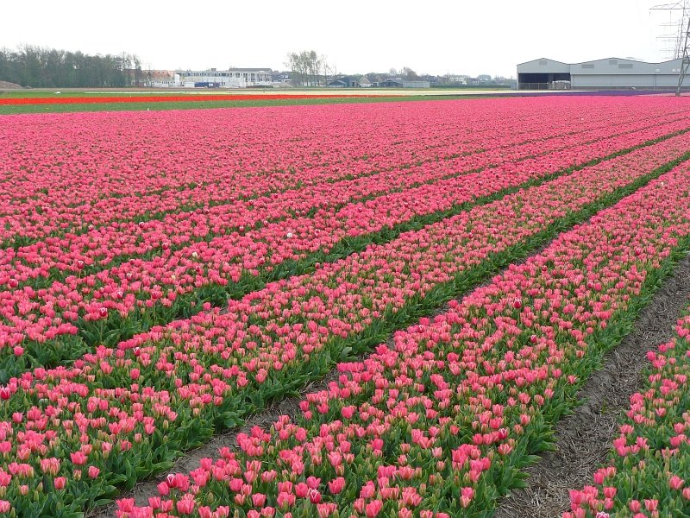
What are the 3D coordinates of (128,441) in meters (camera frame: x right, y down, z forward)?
(-1.59, 1.34, 4.48)

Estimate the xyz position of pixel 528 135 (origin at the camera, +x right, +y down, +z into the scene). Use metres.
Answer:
(8.38, -5.62, 27.84)

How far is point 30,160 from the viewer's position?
18203mm

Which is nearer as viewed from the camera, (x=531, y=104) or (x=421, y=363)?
(x=421, y=363)

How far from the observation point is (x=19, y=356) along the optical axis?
19.3 ft

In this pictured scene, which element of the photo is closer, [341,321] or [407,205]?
[341,321]

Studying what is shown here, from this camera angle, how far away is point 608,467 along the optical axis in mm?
4281

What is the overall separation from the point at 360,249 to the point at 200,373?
5079mm

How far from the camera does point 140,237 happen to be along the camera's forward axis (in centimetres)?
1015

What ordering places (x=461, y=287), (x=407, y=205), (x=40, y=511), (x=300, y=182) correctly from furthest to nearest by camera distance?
(x=300, y=182)
(x=407, y=205)
(x=461, y=287)
(x=40, y=511)

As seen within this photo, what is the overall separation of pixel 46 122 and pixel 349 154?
18.6 metres

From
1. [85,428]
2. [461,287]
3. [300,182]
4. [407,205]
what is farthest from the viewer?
[300,182]

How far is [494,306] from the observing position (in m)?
7.33

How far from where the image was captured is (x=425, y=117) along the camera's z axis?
127 ft

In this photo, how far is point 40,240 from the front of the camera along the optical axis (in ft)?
32.9

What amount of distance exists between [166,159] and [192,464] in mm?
16093

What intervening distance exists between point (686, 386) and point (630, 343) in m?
1.67

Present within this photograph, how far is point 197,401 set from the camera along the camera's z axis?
5.04m

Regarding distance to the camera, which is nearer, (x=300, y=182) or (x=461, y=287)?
(x=461, y=287)

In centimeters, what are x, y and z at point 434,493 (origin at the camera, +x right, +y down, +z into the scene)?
(59, 154, 401)

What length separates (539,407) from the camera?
5121mm

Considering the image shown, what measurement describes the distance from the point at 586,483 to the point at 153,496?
124 inches

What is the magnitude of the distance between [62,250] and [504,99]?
208 ft
